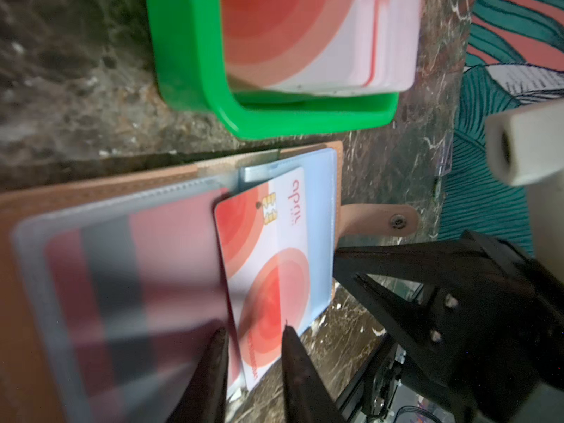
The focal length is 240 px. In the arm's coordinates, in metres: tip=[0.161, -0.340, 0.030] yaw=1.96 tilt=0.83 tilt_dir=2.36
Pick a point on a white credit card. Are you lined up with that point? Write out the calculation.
White credit card: at (272, 250)
Spot straight below the gripper: (239, 329)
Offset right in the image ≈ 0.018 m
Offset up in the image ≈ 0.030 m
Image right, in the arm's axes = (cos(yaw), sin(yaw)) = (cos(1.96), sin(1.96)) = (-0.379, 0.925)
Image up, in the arm's axes = (-sin(yaw), cos(yaw)) = (-0.925, -0.379)
Move = offset right · image right + offset up · image up = 0.018 · (-0.379, 0.925) + 0.030 · (-0.925, -0.379) = (-0.035, 0.005) m
Target = tip + move = (0.161, -0.340) + (-0.035, 0.005) = (0.126, -0.335) m
Distance to move = √((-0.035)² + 0.005²) = 0.035 m
Lined up (within 0.02 m)? 0.035 ≥ 0.02, so no
